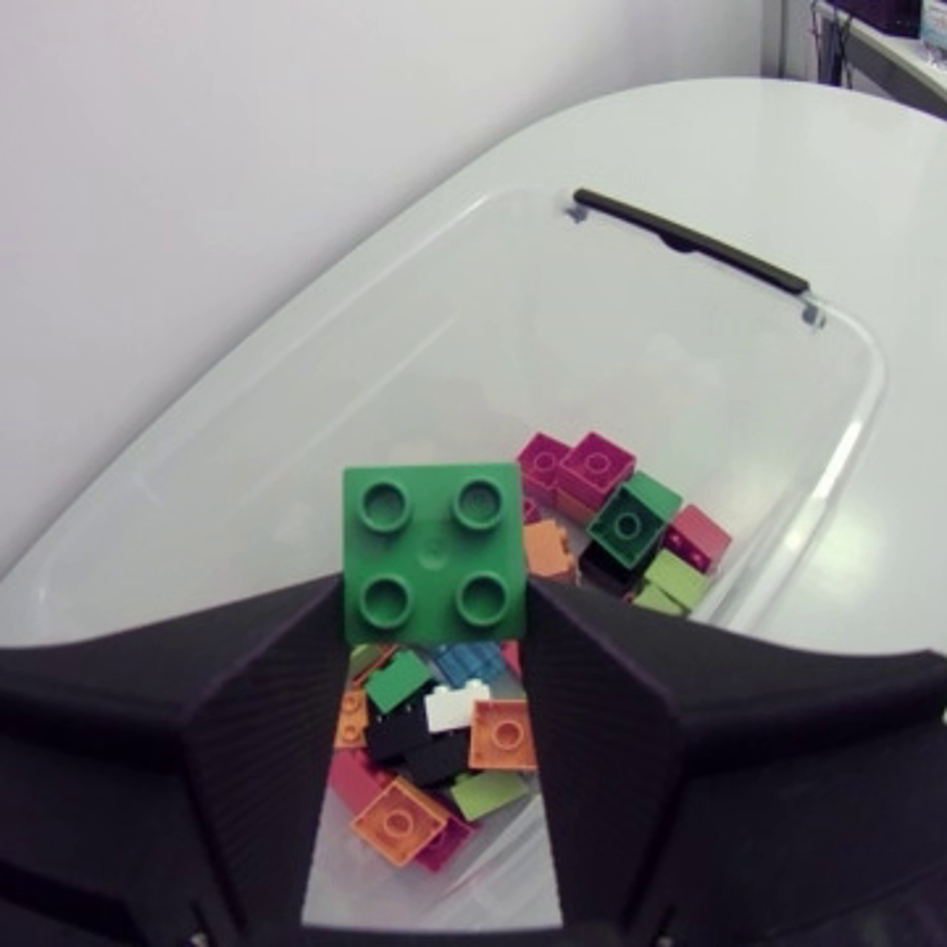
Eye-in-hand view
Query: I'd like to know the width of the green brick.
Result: 3.1 centimetres.
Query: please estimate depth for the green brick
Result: 10.0 centimetres.
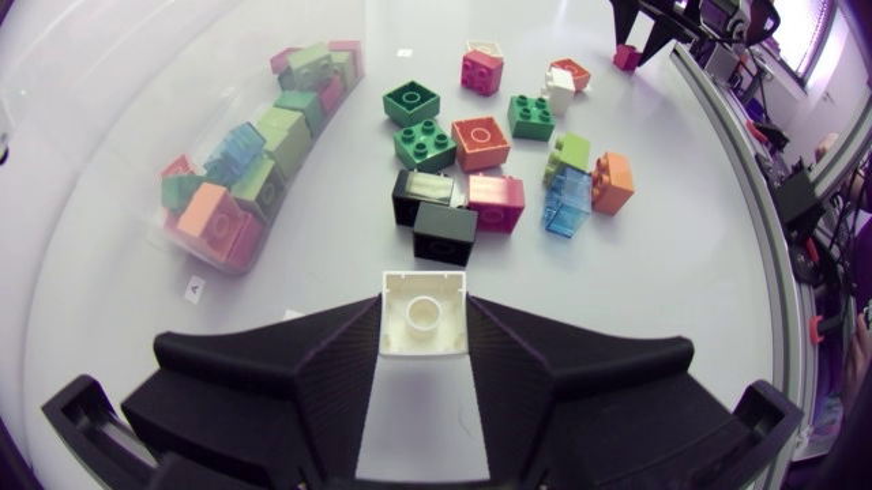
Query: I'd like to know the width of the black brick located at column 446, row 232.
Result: 3.0 centimetres.
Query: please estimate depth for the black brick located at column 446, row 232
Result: 15.3 centimetres.
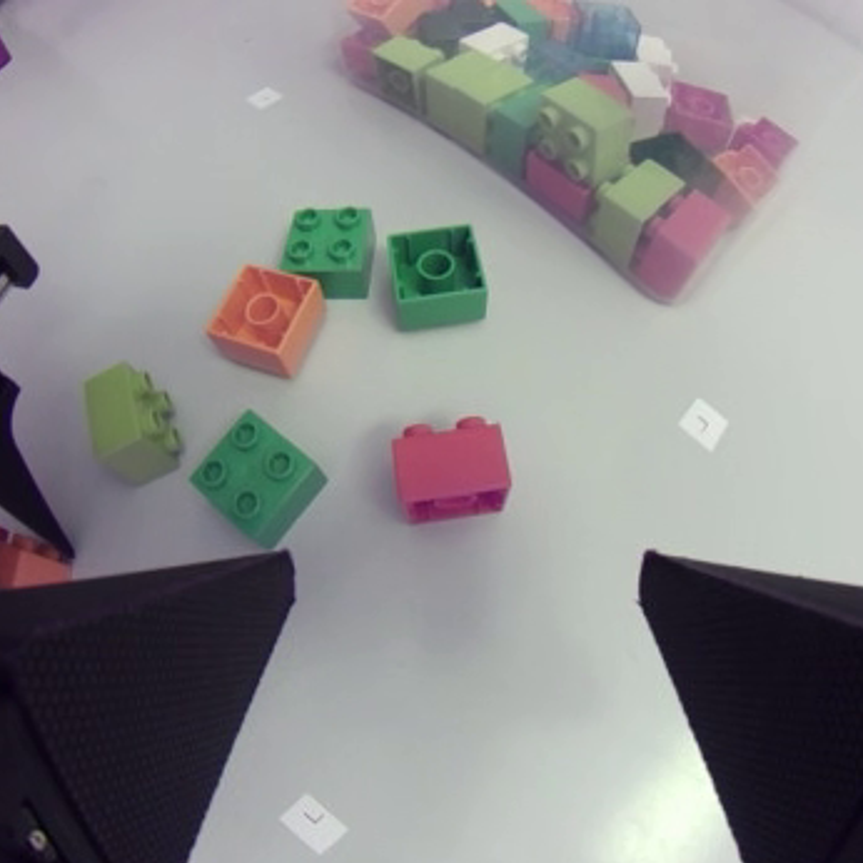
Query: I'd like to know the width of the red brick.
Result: 3.2 centimetres.
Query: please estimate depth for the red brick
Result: 15.8 centimetres.
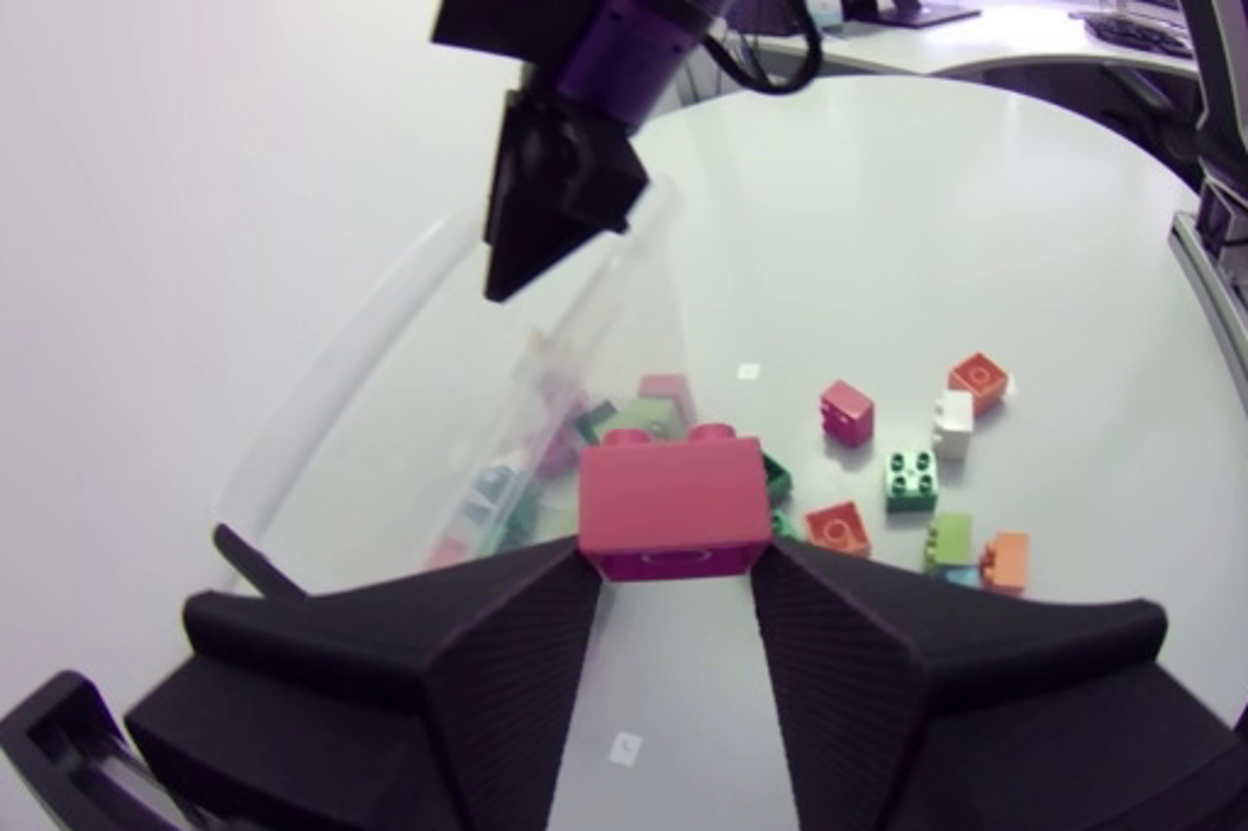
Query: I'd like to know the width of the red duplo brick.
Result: 3.4 centimetres.
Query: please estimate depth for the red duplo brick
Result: 9.9 centimetres.
